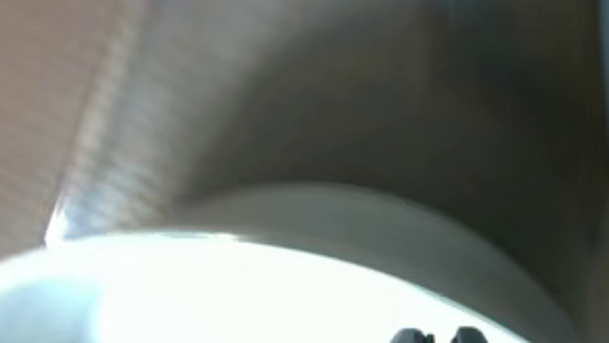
The distance from the camera to pixel 323,264 is 12.8cm.
The distance from the camera to pixel 210,206 is 13.4cm.
The distance from the camera to pixel 241,113 is 13.0cm.
The distance from the camera to pixel 392,314 is 12.8cm.
The distance from the camera to pixel 415,132 is 12.3cm.
The distance from the camera to pixel 327,93 is 12.5cm.
The z-distance from the camera to pixel 448,90 is 11.9cm.
